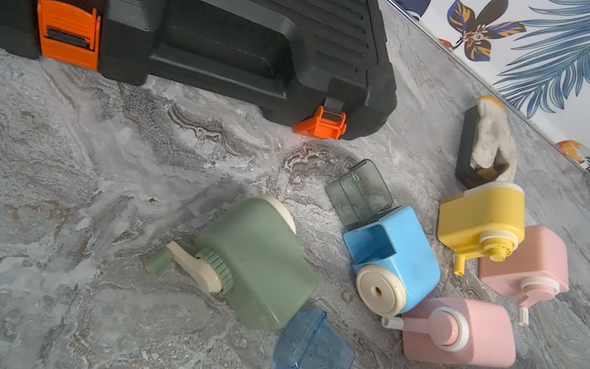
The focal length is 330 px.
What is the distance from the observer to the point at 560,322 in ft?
1.702

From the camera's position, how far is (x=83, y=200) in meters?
0.229

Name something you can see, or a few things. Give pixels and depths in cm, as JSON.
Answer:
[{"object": "green sharpener", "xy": [256, 262], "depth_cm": 22.5}, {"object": "blue tray", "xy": [312, 355], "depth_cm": 25.4}, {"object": "grey tray", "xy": [358, 191], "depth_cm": 38.2}]

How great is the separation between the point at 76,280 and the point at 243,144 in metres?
0.178

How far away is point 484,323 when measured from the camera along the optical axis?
0.975ft

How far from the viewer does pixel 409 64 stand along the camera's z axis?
539mm

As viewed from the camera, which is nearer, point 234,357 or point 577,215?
point 234,357

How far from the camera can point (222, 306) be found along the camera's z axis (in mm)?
255

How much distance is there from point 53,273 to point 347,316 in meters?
0.248

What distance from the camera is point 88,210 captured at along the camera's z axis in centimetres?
22.8

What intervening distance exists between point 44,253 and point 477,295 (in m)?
0.469

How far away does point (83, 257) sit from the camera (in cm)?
21.6

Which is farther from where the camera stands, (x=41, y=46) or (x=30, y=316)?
(x=41, y=46)

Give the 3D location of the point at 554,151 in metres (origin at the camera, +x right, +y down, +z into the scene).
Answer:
(0.532, -0.059, 0.740)

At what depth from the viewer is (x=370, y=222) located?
13.06 inches

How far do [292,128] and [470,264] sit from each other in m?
0.294

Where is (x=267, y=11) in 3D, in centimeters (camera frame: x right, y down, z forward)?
(-2.4, -13.5, 28.8)

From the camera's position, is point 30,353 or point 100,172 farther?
point 100,172
